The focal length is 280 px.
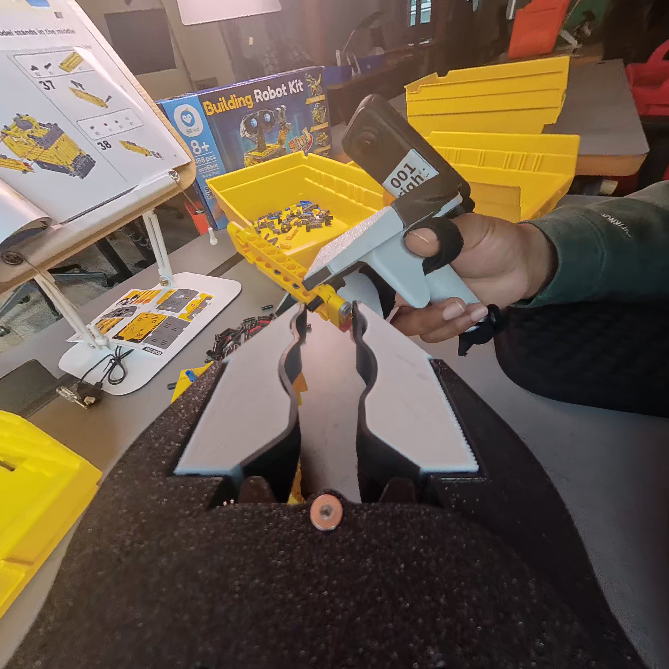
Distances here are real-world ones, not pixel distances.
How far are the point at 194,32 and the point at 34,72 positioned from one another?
14.20 inches

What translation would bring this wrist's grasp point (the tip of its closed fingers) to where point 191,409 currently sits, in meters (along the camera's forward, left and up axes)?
(-0.076, 0.039, -0.035)

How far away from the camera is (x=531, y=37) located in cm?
205.4

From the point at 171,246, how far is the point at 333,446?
97.31 inches

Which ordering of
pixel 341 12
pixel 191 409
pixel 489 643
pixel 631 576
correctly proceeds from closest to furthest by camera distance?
pixel 489 643 → pixel 191 409 → pixel 631 576 → pixel 341 12

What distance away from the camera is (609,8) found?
2569 millimetres

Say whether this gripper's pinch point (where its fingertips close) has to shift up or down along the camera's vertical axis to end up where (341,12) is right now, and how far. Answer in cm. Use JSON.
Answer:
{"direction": "up", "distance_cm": 77.6}

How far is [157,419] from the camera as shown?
7.5 centimetres

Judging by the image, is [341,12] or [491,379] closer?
[491,379]

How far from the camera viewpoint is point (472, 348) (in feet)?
0.988

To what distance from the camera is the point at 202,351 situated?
14.10 inches

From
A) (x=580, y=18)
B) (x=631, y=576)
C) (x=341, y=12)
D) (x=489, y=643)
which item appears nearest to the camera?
(x=489, y=643)

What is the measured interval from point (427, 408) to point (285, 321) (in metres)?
0.065

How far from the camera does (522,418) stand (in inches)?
9.54

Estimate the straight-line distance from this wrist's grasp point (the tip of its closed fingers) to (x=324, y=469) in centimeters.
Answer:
15.3

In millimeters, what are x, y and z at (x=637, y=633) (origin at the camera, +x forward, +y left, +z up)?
(152, -165, -162)

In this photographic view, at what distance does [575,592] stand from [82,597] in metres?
0.080

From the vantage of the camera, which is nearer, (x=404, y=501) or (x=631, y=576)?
(x=404, y=501)

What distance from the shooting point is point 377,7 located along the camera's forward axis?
3081 millimetres

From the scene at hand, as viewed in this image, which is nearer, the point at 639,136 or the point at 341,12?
the point at 639,136

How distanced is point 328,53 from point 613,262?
801mm

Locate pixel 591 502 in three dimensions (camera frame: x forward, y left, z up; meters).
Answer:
(0.195, -0.179, -0.117)

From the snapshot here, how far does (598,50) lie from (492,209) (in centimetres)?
290.3

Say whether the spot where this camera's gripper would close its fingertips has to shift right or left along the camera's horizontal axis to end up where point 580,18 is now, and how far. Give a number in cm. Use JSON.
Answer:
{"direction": "right", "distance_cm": 225.1}

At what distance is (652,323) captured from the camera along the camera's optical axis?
26.6 centimetres

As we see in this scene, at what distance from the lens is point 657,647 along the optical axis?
0.148 m

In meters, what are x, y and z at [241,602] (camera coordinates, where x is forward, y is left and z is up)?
(0.042, 0.014, -0.040)
